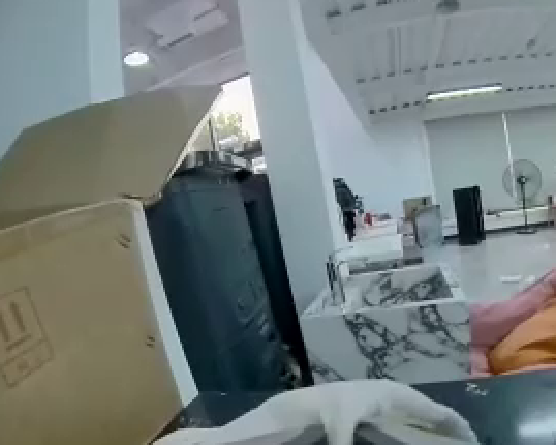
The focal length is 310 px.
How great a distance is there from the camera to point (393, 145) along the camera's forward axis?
16.796ft

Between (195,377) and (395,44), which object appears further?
(395,44)

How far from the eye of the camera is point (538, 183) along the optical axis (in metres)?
4.34

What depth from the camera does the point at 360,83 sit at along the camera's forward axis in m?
4.32

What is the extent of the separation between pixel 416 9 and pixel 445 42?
1.04 metres

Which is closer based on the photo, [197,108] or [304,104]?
[197,108]

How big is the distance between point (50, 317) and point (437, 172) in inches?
224.17

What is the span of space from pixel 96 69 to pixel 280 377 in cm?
110.2

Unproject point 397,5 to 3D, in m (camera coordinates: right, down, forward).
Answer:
(1.008, -2.020, 2.471)

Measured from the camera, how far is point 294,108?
1299 mm

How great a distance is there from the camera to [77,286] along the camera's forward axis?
0.890 ft

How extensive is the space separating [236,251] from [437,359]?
28.01 inches

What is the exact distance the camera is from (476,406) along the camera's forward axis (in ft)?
0.80

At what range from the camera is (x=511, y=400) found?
0.760ft

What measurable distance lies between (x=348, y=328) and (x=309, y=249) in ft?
1.92

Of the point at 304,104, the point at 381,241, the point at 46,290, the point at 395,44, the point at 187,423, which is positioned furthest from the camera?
the point at 395,44

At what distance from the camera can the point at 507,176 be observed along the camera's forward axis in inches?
178.79

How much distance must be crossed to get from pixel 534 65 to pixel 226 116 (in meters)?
4.73

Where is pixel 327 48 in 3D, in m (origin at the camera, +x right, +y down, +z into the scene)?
(0.449, -1.757, 2.961)

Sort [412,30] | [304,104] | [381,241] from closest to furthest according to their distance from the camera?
[304,104] < [381,241] < [412,30]

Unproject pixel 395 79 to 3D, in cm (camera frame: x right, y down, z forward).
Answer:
(160.5, -207.8, 411.0)

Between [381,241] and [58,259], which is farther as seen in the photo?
[381,241]

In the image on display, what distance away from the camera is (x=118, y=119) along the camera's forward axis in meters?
0.51
